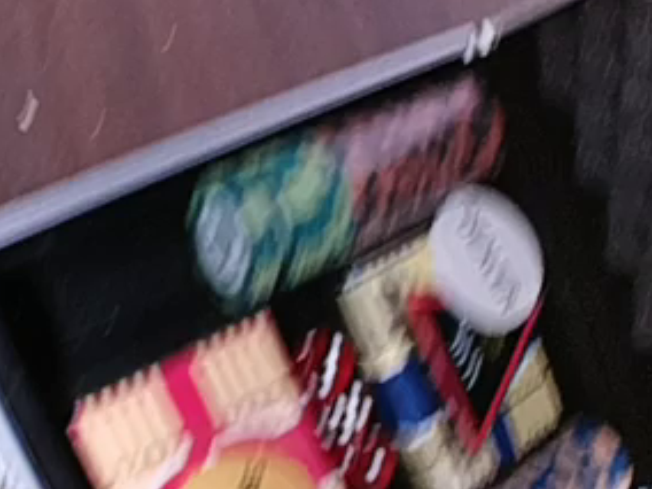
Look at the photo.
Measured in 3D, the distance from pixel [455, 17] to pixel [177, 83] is 13 centimeters.
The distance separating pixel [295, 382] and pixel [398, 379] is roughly 4 centimeters.
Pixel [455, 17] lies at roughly 31 centimeters from the camera.
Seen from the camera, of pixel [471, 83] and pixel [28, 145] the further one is pixel [471, 83].
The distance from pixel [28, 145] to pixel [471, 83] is 15 centimeters.
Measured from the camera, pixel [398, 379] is 25 centimeters away.
